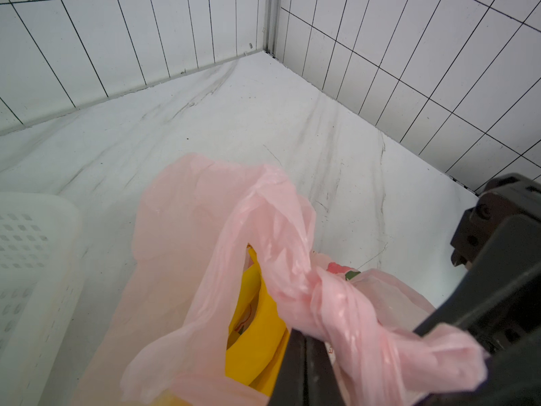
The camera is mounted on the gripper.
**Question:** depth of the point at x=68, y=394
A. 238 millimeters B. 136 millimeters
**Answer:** A

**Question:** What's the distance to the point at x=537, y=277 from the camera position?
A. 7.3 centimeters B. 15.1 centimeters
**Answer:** A

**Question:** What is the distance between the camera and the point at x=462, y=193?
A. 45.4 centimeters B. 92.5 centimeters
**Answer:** A

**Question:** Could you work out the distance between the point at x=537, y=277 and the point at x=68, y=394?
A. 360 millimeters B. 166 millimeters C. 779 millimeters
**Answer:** A

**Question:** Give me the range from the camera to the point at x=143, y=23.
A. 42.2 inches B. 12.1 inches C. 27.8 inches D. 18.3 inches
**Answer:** D

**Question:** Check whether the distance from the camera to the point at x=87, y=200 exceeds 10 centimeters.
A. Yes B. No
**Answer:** A

